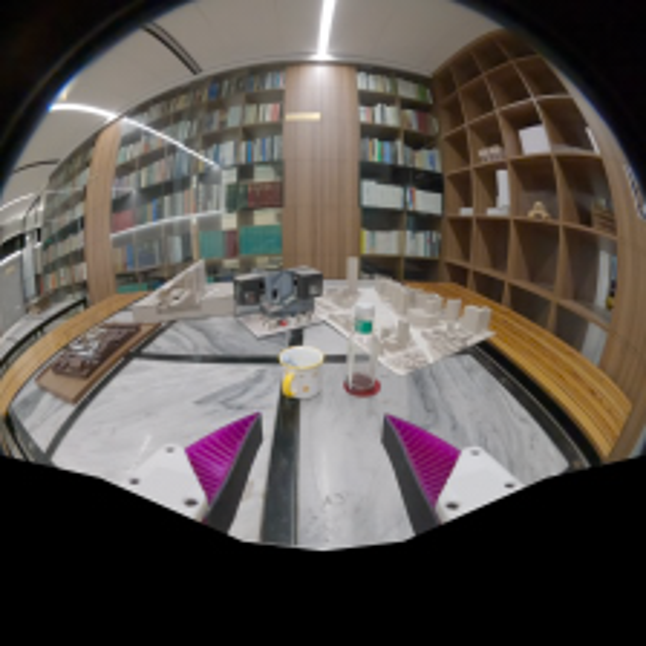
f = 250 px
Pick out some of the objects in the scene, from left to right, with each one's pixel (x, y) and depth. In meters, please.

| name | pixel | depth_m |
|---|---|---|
| wooden bookshelf | [180, 154] | 1.933 |
| white architectural model | [188, 295] | 1.032 |
| white yellow mug | [298, 364] | 0.512 |
| clear glass bottle | [361, 359] | 0.533 |
| wooden bookshelf | [399, 119] | 1.941 |
| white architectural model | [416, 330] | 0.916 |
| white box | [503, 183] | 1.322 |

